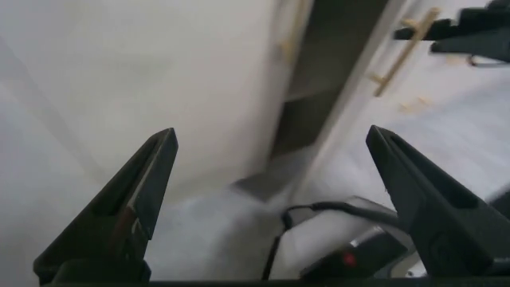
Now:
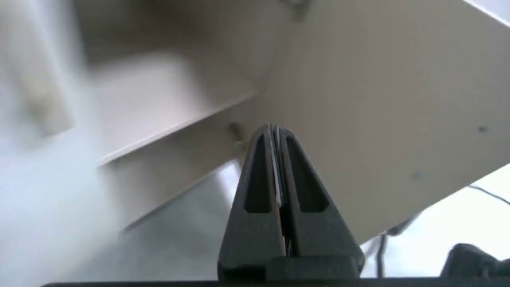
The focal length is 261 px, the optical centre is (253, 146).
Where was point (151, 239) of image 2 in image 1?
[287, 183]
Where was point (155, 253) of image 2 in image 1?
[289, 193]
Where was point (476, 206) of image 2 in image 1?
out of view
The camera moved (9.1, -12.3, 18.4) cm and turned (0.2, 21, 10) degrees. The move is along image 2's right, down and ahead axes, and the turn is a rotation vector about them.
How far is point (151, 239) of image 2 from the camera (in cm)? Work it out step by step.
In image 1: (287, 183)
Lens distortion: small
With the camera's turn undone = (287, 183) rotated by (-0.2, -21, -10) degrees = (197, 186)
Parallax in y = 186 - 239 = -53 px
Pixels from centre = 186 - 146 = 40 px
Depth = (focal length × move down - pixels from centre × move ahead) / parallax = (261 × (-12.3) - 40 × 18.4) / (-53) = (-3210.3 - 736) / (-53) = -3946.3 / (-53) = 74.5 cm
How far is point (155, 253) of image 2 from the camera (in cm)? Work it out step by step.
In image 1: (289, 193)
Lens distortion: small
With the camera's turn undone = (289, 193) rotated by (-0.2, -21, -10) degrees = (200, 196)
Parallax in y = 196 - 253 = -57 px
Pixels from centre = 196 - 146 = 50 px
Depth = (focal length × move down - pixels from centre × move ahead) / parallax = (261 × (-12.3) - 50 × 18.4) / (-57) = (-3210.3 - 920) / (-57) = -4130.3 / (-57) = 72.5 cm
